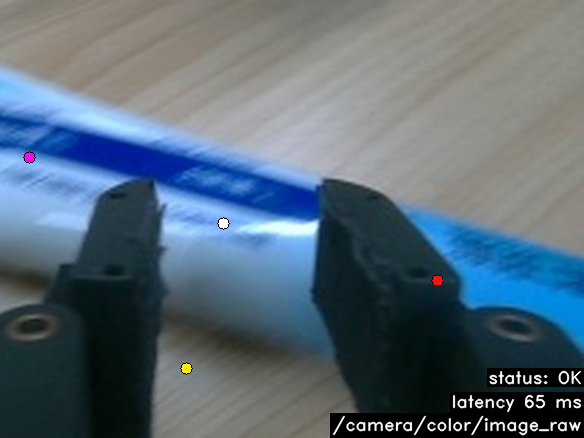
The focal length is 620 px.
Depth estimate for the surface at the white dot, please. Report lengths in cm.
In this image, the depth of the surface at the white dot is roughly 12.4 centimeters.

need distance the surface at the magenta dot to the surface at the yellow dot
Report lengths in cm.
Straight-line distance, the surface at the magenta dot to the surface at the yellow dot: 5.9 centimeters.

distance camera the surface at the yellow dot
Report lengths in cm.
The distance between the lens and the surface at the yellow dot is 14.0 centimeters.

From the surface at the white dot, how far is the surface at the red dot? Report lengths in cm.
The 3D distance between the surface at the white dot and the surface at the red dot comes to 5.5 centimeters.

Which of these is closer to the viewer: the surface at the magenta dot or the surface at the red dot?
Of the surface at the magenta dot and the surface at the red dot, the one in front from the camera's view is the surface at the red dot.

